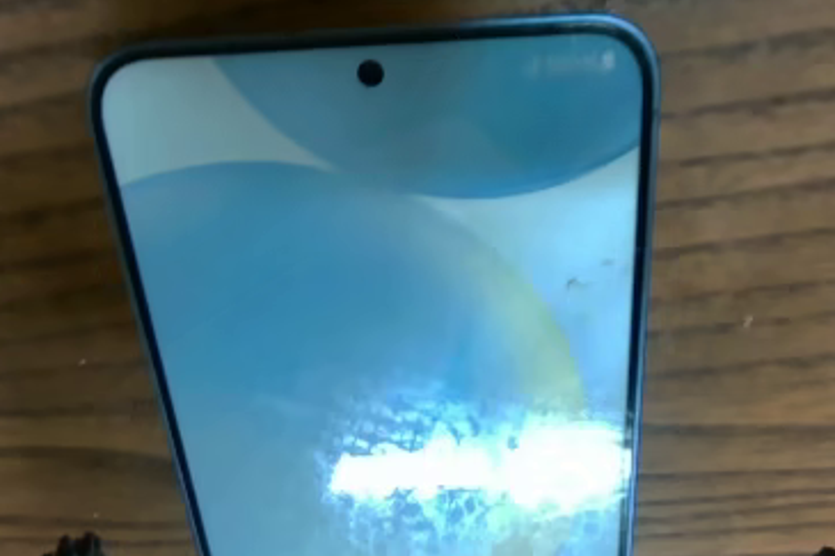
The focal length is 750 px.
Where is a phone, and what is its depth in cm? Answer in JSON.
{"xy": [380, 184], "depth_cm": 10.2}
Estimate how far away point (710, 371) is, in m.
0.13
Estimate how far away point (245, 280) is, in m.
0.11
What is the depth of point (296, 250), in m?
0.10
